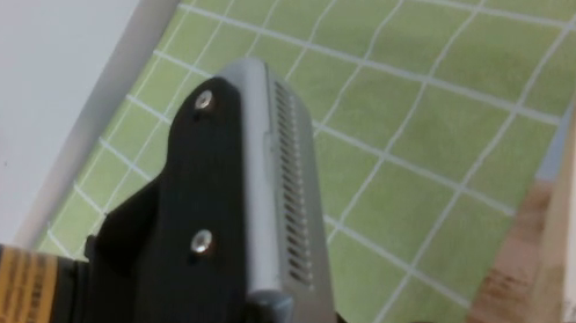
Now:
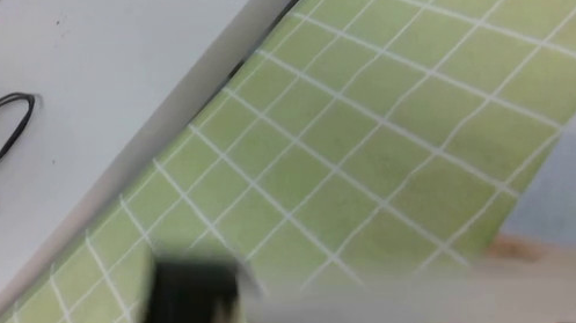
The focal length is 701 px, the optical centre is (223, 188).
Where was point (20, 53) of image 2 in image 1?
out of view
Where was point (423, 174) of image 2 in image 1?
[353, 87]
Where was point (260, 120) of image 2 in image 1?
[192, 74]
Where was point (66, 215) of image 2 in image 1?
[27, 213]
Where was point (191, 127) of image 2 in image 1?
[129, 97]
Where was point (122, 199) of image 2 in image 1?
[75, 184]
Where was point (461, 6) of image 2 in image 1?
out of view
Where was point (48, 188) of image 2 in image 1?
[4, 190]
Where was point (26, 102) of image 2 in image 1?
out of view
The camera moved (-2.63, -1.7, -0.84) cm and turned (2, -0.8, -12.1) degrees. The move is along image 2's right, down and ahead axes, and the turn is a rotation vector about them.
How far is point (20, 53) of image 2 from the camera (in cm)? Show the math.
In image 1: out of view, so can't triangulate
Estimated depth ≈ 94.3 cm
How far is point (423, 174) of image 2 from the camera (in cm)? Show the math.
In image 1: (353, 87)
Lens distortion: small
Corrected for the turn = (353, 87) rotated by (-2, 0.8, 12.1) degrees = (378, 142)
Shift in x = 378 - 423 = -45 px
Pixels from centre = 378 - 223 = 155 px
Depth = (focal length * move right - pixels from centre * move ahead) / shift = (701 * (-2.63) - 155 * (-0.84)) / (-45) = (-1843.63 - (-130.2)) / (-45) = -1713.43 / (-45) = 38.1 cm
